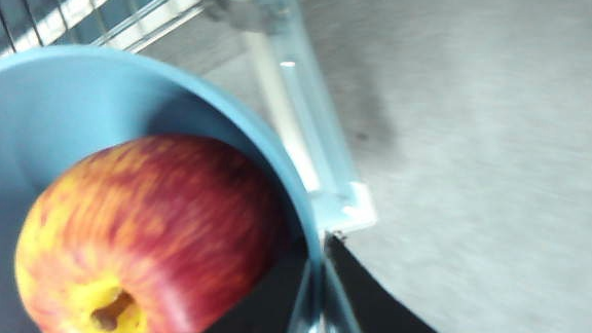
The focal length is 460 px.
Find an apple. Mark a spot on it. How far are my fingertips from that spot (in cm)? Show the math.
Where the fingertips would meet: at (319, 248), depth ~ 13.4 cm
Apple: at (147, 237), depth ~ 11.0 cm
Ahead = object depth - fingertip depth = 11.0 - 13.4 = -2.4 cm
Right of the fingertips ~ -4.1 cm
Down from the fingertips ~ -0.7 cm
Distance = sqrt(ahead**2 + right**2 + down**2) = sqrt((-2.4)**2 + (-4.1)**2 + (-0.7)**2) = 4.8 cm
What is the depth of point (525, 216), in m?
0.23
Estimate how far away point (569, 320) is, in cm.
23.1
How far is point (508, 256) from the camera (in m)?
0.24
